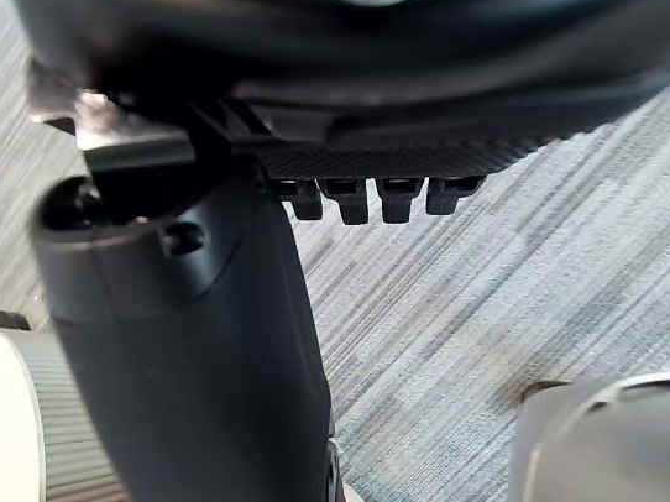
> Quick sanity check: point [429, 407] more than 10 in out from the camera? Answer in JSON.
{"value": true}
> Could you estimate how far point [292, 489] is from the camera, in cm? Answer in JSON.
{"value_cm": 6}
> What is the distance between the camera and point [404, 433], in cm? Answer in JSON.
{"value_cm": 55}
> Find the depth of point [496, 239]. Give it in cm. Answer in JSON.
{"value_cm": 58}
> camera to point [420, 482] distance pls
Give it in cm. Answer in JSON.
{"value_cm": 52}
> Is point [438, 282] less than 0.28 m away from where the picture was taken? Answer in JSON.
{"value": false}
